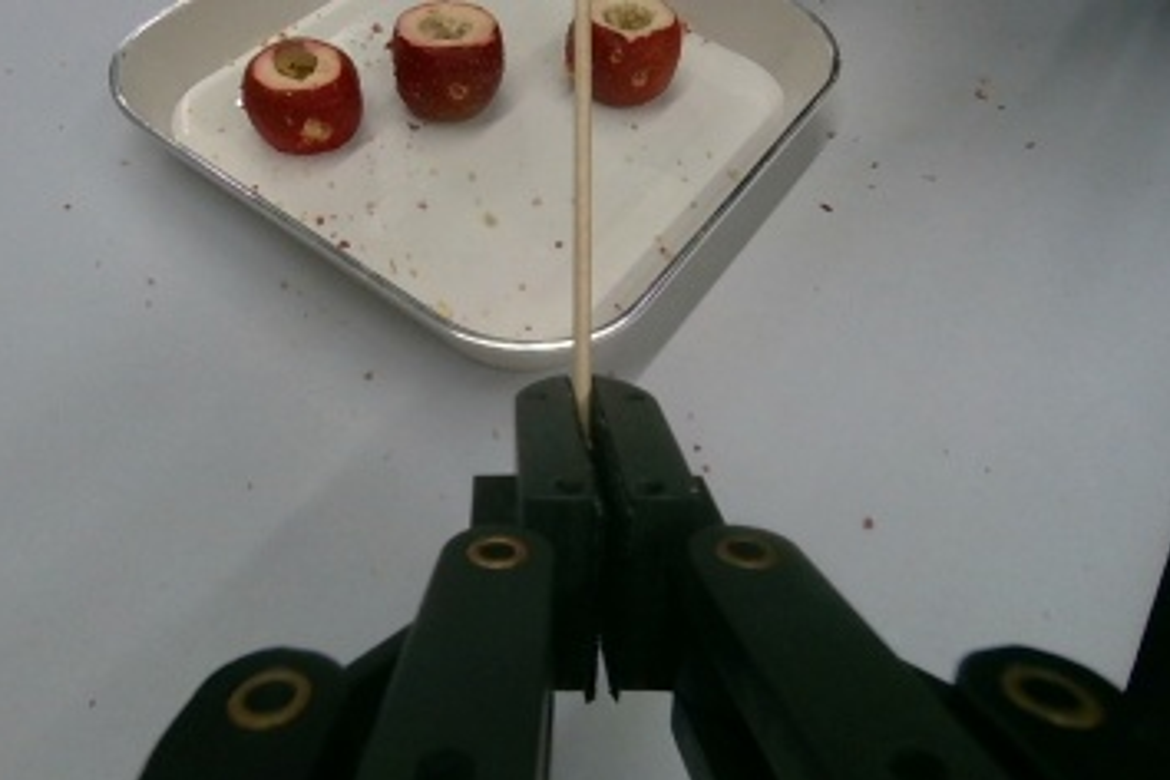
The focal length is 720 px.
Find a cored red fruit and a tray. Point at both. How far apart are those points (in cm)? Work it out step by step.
Cored red fruit: at (302, 104), depth: about 17.1 cm
Tray: at (431, 206), depth: about 17.7 cm
Difference in the image plane: about 3.8 cm
Depth difference = 17.7 - 17.1 = 0.6 cm
Total distance = sqrt(difference in the image plane^2 + depth difference^2) = sqrt(3.8^2 + 0.6^2) = 3.8 cm
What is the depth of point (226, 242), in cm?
17.3
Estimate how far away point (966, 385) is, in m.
0.161
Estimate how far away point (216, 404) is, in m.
0.151
